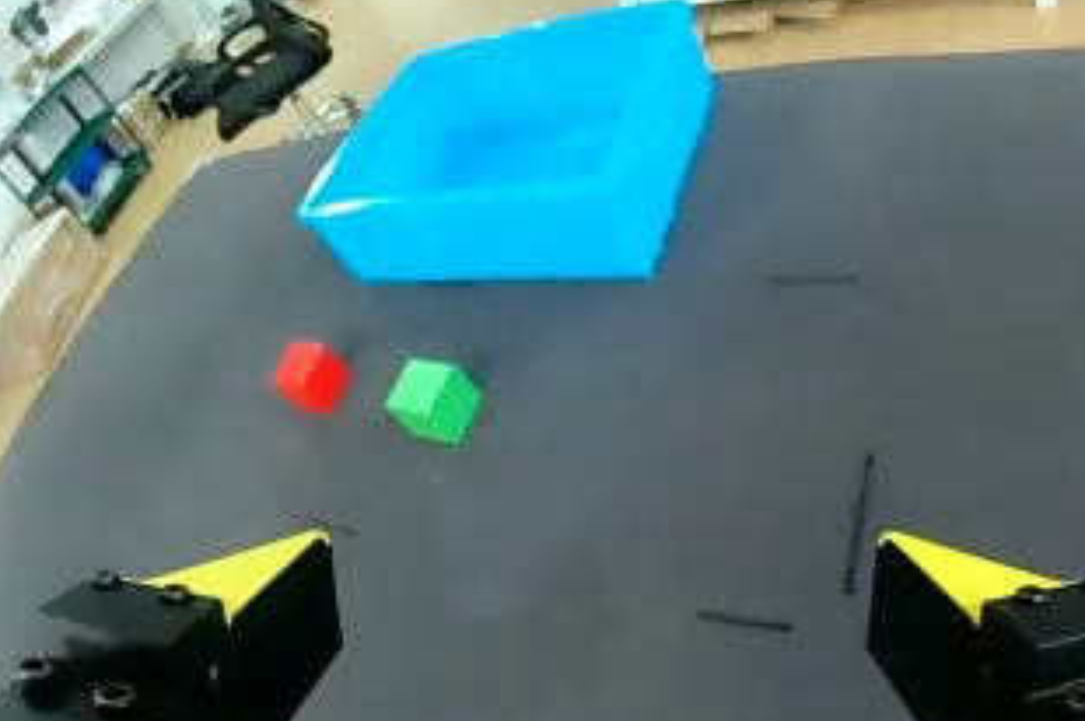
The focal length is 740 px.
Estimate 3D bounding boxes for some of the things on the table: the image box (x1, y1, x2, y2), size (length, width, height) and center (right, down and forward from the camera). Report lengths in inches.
- green cube: [385, 360, 483, 444]; [1.5, 1.3, 1.1]; [-2.0, 0.9, 14.8] in

